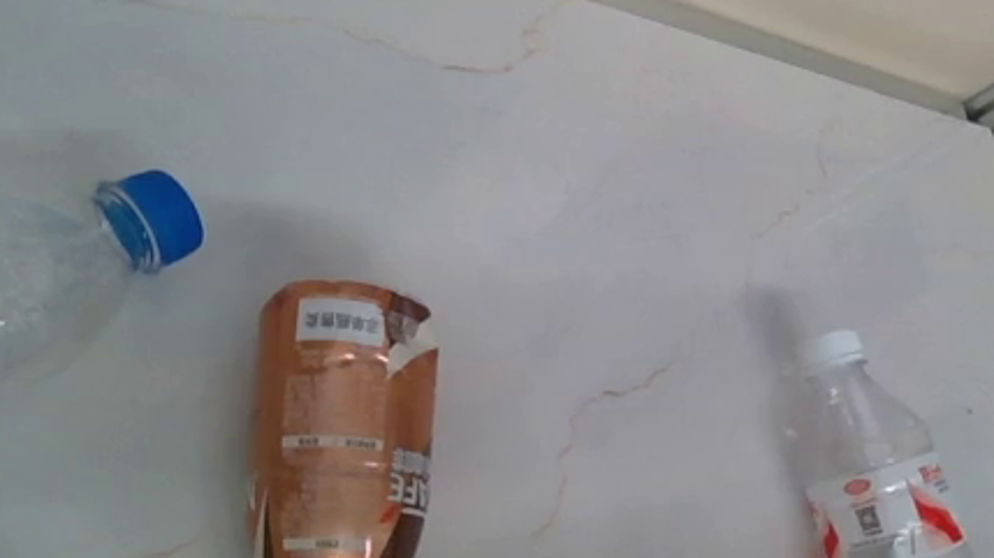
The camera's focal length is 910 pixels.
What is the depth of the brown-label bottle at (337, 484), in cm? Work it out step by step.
Physical size ≈ 5.3 cm
Endpoints: (253, 479), (426, 490)
Size in pixels = √((426 − 253)² + (490 − 479)²) = 173 px
Distance = focal length × physical size / size in pixels = 910 × 5.3 / 173 = 27.9 cm
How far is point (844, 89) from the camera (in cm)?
63.6
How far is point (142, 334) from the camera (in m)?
0.31
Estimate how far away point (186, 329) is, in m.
0.32
